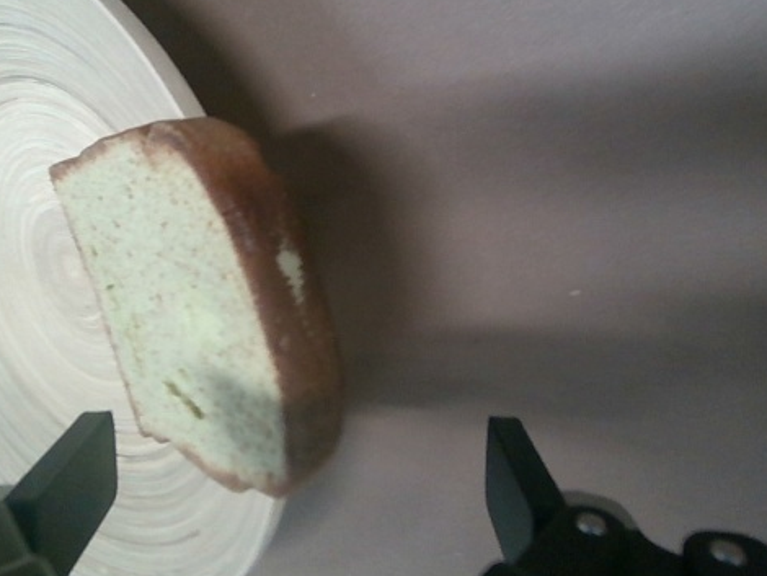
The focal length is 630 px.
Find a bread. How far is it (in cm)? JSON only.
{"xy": [183, 221], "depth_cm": 16.0}
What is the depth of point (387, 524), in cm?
24.5
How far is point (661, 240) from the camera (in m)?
0.163
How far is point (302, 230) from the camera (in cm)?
15.6
